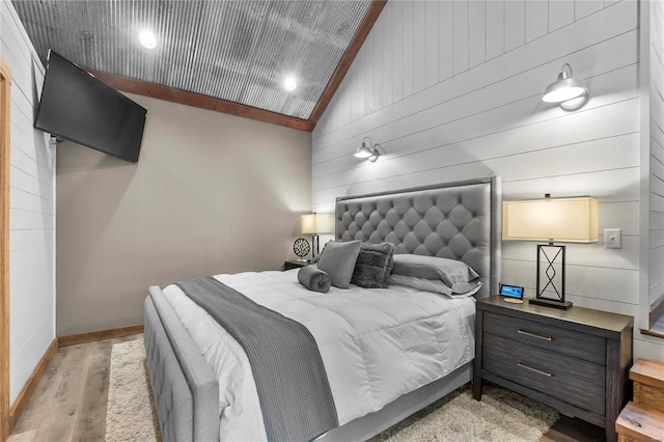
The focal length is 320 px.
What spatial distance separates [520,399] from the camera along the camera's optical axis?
2154 millimetres

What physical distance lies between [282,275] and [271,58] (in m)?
2.60

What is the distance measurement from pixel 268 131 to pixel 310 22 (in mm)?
1473

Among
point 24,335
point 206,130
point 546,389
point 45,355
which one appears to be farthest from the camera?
point 206,130

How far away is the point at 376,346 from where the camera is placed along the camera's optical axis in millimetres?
1633

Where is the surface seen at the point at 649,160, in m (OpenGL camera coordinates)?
(1.83, 0.35, -1.82)

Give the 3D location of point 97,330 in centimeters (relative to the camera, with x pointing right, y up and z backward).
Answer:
(-246, -114, -330)

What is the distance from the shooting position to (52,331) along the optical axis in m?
2.97

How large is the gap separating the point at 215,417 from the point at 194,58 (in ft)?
11.9

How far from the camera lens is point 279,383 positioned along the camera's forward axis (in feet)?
4.23

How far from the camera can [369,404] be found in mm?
1532

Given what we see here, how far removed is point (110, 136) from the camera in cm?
308

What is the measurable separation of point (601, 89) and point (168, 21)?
370cm

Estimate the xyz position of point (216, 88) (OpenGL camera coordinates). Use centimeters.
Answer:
(-142, 162, -387)

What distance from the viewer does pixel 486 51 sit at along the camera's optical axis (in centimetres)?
261

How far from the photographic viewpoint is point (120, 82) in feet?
11.2

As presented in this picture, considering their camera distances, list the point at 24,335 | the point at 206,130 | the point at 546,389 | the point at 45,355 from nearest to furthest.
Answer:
the point at 546,389
the point at 24,335
the point at 45,355
the point at 206,130

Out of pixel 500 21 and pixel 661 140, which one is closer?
pixel 661 140

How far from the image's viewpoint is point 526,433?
1808 millimetres

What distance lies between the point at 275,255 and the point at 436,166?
251cm

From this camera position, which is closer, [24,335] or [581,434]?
[581,434]

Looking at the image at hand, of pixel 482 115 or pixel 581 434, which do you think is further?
pixel 482 115

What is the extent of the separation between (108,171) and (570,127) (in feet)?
13.7
